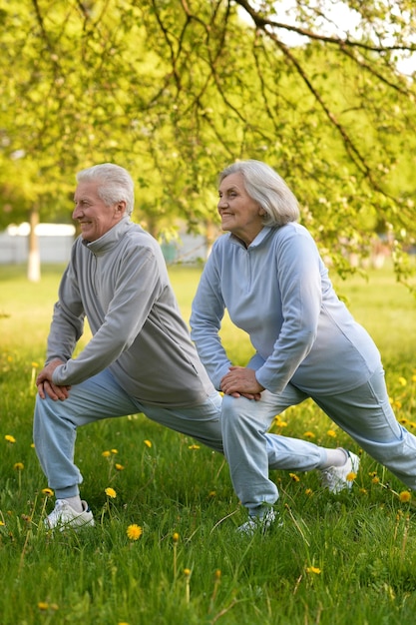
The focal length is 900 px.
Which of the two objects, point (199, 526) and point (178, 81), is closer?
point (199, 526)

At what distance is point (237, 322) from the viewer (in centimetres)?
429

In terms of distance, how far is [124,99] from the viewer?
9.77m

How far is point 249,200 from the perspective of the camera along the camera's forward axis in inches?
162

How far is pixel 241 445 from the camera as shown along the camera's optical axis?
13.4 feet

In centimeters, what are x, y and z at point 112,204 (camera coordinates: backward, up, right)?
(-441, 53, -47)

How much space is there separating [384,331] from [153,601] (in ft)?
41.3

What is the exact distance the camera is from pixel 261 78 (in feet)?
25.5

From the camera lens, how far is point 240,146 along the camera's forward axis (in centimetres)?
749

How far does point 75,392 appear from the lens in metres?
4.46

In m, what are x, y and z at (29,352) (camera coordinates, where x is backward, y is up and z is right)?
(-10.95, -0.49, -2.17)

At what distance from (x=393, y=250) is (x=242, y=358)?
341 cm

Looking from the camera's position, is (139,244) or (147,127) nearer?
(139,244)

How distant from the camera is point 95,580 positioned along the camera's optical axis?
331 centimetres

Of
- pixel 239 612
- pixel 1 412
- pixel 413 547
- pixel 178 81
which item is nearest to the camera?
pixel 239 612

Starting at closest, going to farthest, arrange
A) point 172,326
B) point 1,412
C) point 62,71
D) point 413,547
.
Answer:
point 413,547 < point 172,326 < point 1,412 < point 62,71

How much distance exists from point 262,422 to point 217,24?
542 centimetres

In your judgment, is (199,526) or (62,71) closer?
(199,526)

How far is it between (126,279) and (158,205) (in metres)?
3.28

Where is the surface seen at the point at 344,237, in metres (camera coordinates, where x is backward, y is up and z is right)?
(-7.47, 0.62, 1.13)

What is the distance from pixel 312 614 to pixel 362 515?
1.07 m

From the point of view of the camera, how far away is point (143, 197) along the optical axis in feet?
96.0

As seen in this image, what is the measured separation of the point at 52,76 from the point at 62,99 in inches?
19.0
